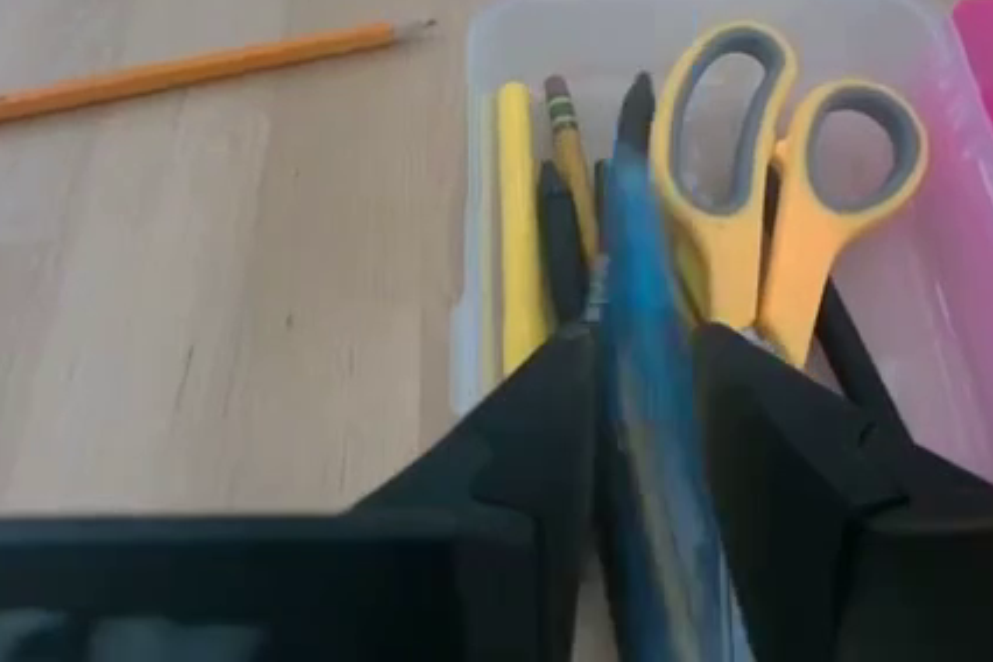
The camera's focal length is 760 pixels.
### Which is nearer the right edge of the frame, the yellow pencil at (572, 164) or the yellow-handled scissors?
the yellow-handled scissors

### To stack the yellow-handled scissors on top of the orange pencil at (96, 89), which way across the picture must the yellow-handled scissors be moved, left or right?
left

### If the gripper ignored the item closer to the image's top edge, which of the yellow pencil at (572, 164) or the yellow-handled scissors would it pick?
the yellow-handled scissors

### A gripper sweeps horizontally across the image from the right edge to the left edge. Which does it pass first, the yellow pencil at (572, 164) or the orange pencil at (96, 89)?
the yellow pencil

